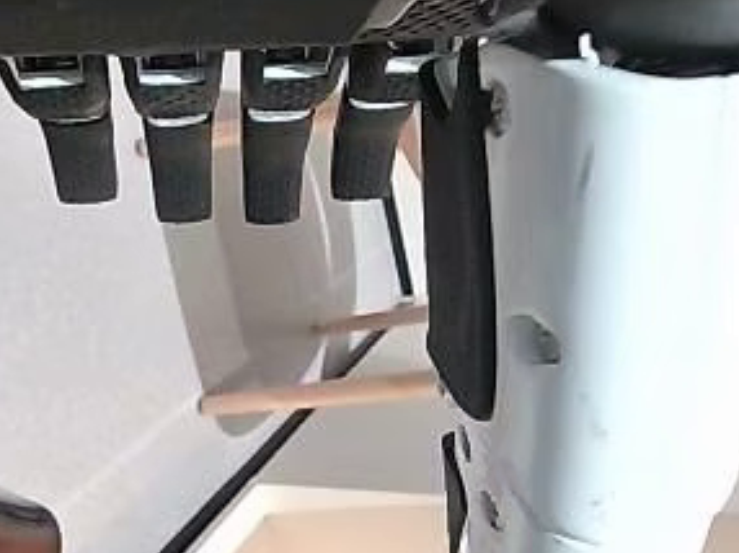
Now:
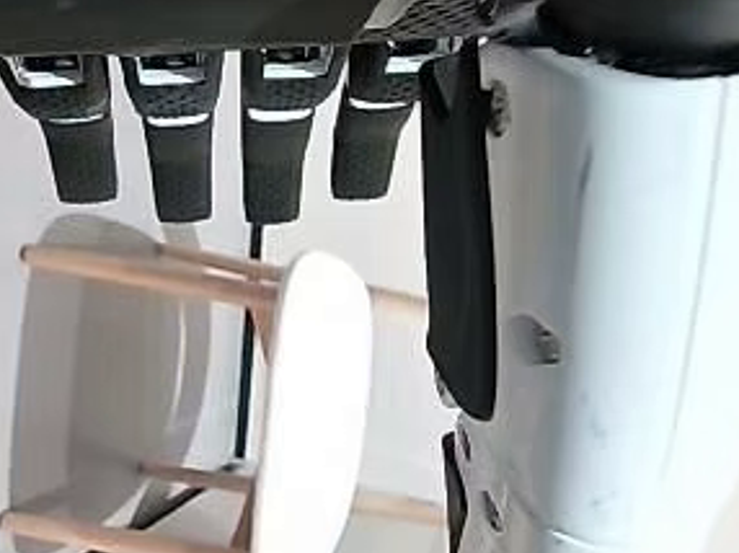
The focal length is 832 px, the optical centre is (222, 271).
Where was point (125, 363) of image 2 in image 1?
[270, 231]
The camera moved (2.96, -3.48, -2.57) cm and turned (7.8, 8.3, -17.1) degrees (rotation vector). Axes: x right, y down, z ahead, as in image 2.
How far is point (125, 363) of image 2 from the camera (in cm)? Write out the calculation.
Match in image 1: (270, 231)
Lens distortion: small
With the camera's turn undone = (270, 231) rotated by (-7.8, -8.3, 17.1) degrees = (144, 341)
Parallax in y = 341 − 363 = -22 px
Pixels from centre = 341 − 271 = 70 px
Depth = (focal length × move down − pixels from centre × move ahead) / parallax = (832 × (-3.48) − 70 × (-2.57)) / (-22) = (-2895.36 − (-179.9)) / (-22) = -2715.46 / (-22) = 123.4 cm
